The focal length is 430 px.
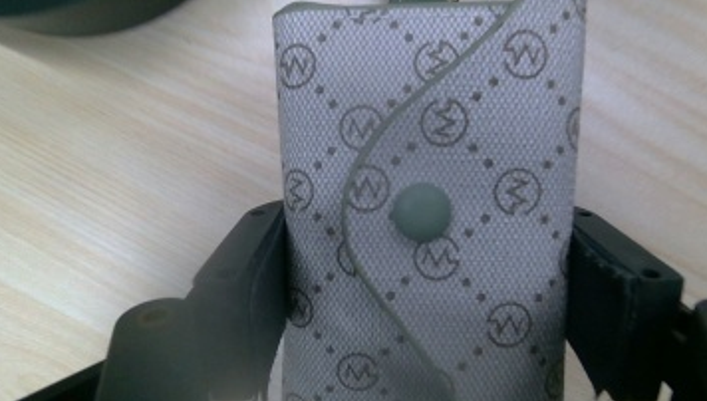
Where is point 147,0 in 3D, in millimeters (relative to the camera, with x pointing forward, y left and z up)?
(128, 59, 58)

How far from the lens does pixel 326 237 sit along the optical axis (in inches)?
3.22

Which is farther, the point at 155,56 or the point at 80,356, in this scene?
the point at 80,356

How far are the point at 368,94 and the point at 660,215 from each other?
0.108 meters

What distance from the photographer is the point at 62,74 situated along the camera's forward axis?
14.9 cm

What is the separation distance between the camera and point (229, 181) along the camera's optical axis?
146 millimetres

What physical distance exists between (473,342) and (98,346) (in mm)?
149

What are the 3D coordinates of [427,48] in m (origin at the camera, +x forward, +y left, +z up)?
(0.074, -0.013, 0.026)

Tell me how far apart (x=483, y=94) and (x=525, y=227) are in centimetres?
2.5

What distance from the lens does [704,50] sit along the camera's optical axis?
11.9cm

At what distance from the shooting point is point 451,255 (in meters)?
0.077

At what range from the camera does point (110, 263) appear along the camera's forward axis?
6.24 inches

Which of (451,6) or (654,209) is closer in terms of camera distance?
(451,6)

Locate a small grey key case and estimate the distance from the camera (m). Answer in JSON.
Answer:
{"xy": [433, 213], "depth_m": 0.075}

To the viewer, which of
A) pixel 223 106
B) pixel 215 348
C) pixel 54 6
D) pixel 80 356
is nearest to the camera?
pixel 215 348

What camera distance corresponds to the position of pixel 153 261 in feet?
0.511

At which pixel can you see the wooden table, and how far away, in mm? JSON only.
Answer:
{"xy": [106, 213], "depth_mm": 155}

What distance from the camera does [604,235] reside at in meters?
0.079

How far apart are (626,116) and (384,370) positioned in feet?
0.343
